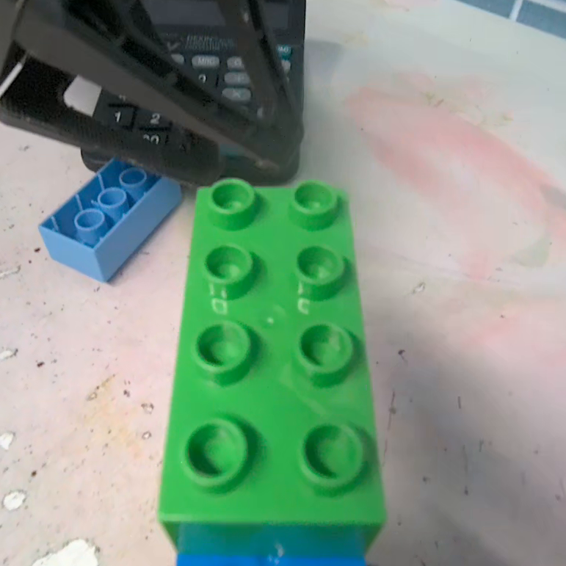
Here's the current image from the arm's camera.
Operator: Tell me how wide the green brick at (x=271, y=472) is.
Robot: Somewhere near 31 mm.
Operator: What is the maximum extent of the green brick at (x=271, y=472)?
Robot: 63 mm.
